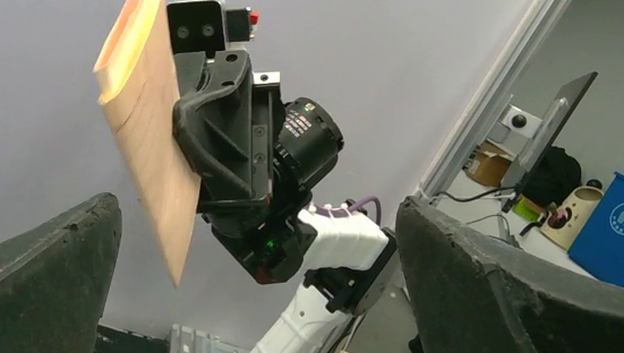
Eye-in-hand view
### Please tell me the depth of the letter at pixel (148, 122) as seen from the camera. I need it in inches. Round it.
~7 inches

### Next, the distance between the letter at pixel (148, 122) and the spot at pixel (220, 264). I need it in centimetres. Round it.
~76 centimetres

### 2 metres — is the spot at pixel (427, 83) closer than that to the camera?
Yes

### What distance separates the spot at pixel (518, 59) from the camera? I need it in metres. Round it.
~0.83 metres

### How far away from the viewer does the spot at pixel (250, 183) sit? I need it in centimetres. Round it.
~27 centimetres

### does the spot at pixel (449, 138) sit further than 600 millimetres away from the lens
Yes

